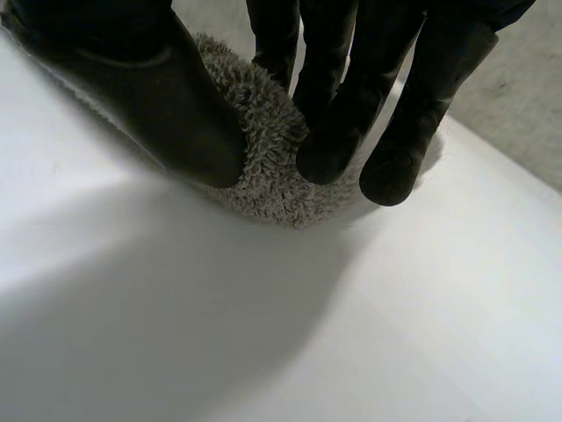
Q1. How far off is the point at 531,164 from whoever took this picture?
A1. Depth: 54.2 centimeters.

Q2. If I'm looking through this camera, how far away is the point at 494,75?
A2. Estimated at 53.4 centimeters.

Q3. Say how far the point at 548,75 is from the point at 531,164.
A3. roughly 13.2 centimeters

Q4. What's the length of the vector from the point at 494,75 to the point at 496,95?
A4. The distance is about 3.1 centimeters.

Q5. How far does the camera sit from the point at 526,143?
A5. That's 53.7 centimeters.

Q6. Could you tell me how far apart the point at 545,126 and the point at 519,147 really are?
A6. 4.3 centimeters

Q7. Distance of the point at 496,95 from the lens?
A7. The depth is 54.1 centimeters.

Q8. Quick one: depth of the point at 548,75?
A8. About 49.9 centimeters from the camera.

